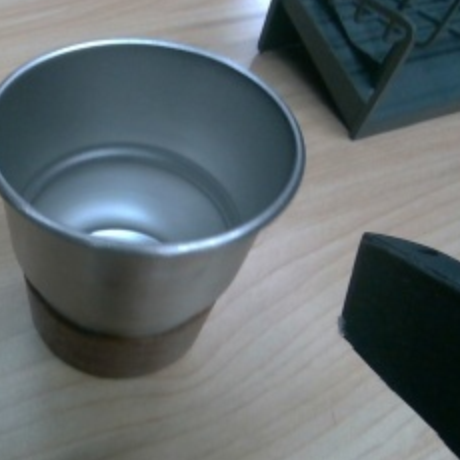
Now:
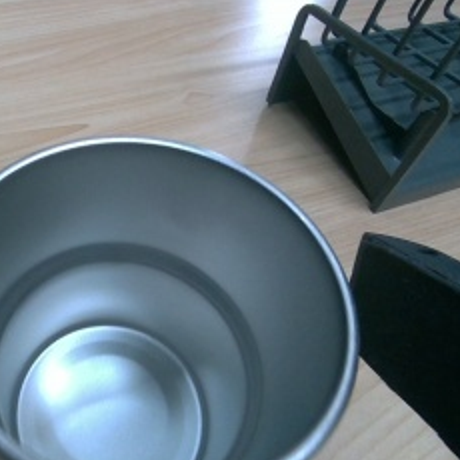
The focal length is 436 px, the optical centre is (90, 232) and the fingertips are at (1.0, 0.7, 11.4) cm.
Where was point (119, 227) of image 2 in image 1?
[120, 125]
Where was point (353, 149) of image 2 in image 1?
[333, 83]
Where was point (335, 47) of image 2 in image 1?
out of view
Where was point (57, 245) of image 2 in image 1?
[69, 140]
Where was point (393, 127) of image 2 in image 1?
[369, 62]
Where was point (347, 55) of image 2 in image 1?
out of view
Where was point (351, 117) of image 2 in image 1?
[331, 54]
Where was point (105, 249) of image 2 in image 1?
[109, 150]
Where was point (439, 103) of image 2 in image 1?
[405, 31]
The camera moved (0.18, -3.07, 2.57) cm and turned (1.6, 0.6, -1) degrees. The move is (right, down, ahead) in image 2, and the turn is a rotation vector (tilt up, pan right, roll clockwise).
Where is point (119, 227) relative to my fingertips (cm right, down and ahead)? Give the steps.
In image 1: (120, 125)
Lens distortion: small
Without the rotation = (120, 125) rotated by (-1.6, -0.6, 1) degrees = (117, 138)
Disparity in y = 138 - 227 = -89 px
Pixels from centre = 138 - 232 = -94 px
Depth = (focal length * move down - pixels from centre * move ahead) / disparity = (436 * (-3.07) - (-94) * 2.57) / (-89) = (-1338.52 - (-241.58)) / (-89) = -1096.94 / (-89) = 12.3 cm
Right of the camera = (x - centre x) * depth / focal length = (119 - 90) * 12.3 / 436 = 0.8 cm
Down from the camera = (y - centre y) * depth / focal length = (227 - 232) * 12.3 / 436 = -0.1 cm
Offset = (right, down, depth) - fingertips = (0.8, -0.1, 12.3) - (1.0, 0.7, 11.4) = (-0.2, -0.8, 0.9) cm
Between the fingers? maybe
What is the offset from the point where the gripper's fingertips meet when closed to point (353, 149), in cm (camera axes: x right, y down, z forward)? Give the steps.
In image 1: (333, 83)
Lens distortion: small
Without the rotation = (333, 83) rotated by (-1.6, -0.6, 1) degrees = (327, 101)
Disparity in y = 101 - 149 = -48 px
Pixels from centre = 101 - 232 = -131 px
Depth = (focal length * move down - pixels from centre * move ahead) / disparity = (436 * (-3.07) - (-131) * 2.57) / (-48) = (-1338.52 - (-336.67)) / (-48) = -1001.85 / (-48) = 20.9 cm
Right of the camera ~ 12.8 cm
Down from the camera ~ -4.0 cm
Offset = (right, down, depth) - fingertips = (12.8, -4.0, 20.9) - (1.0, 0.7, 11.4) = (11.8, -4.7, 9.5) cm
Between the fingers? no
